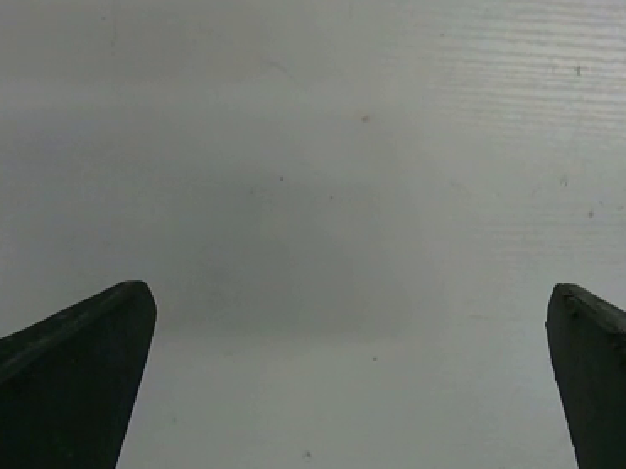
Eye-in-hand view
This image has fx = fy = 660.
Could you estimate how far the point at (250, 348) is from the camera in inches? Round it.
I'd estimate 12 inches.
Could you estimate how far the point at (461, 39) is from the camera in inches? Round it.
I'd estimate 10 inches.
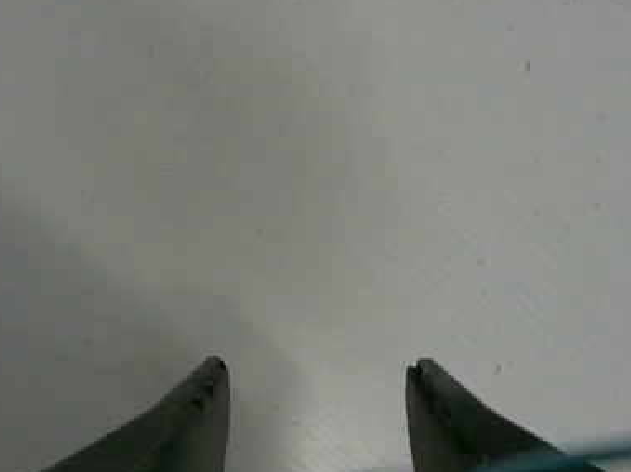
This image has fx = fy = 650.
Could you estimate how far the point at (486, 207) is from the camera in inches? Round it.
I'd estimate 10 inches.
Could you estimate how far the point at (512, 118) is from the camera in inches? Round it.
I'd estimate 11 inches.
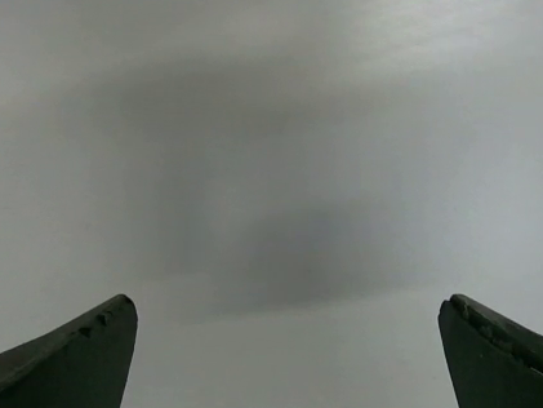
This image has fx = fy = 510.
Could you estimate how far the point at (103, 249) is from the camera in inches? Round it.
I'd estimate 10 inches.
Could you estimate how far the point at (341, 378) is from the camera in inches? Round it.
I'd estimate 11 inches.
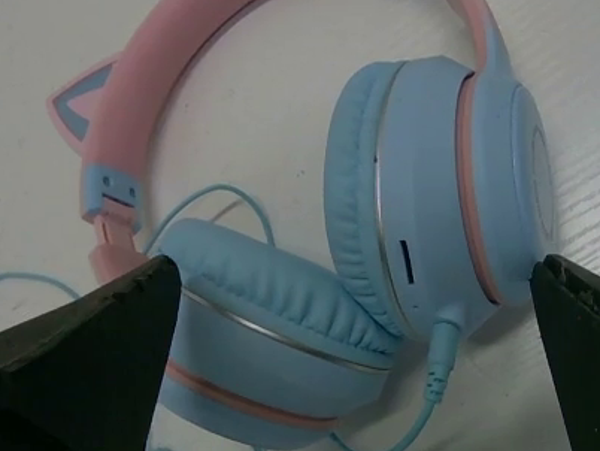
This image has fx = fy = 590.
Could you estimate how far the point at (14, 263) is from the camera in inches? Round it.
I'd estimate 12 inches.
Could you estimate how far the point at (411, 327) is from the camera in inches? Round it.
I'd estimate 6 inches.
